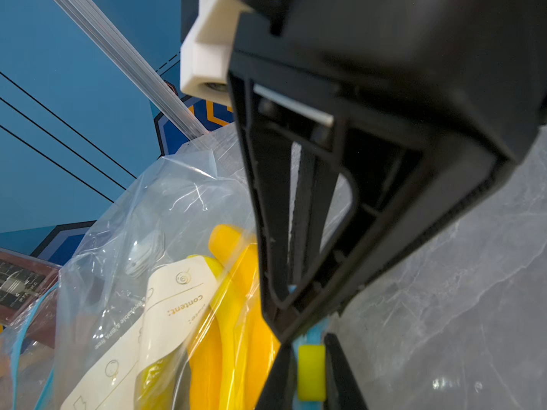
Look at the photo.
wrist camera vertical offset from the gripper's centerline to the white label located at (97, 408)
Answer in inches. Tell me briefly.
Answer:
Approximately 3.3 inches down.
To grab the white label located at (97, 408), do I steer left or right? Tell me briefly.
Answer:
Left, no doubt.
What forward distance along the gripper's pointing direction separates the fingertips from the white label located at (97, 408) in inches? Tell me briefly.
Answer:
About 0.9 inches, forward only.
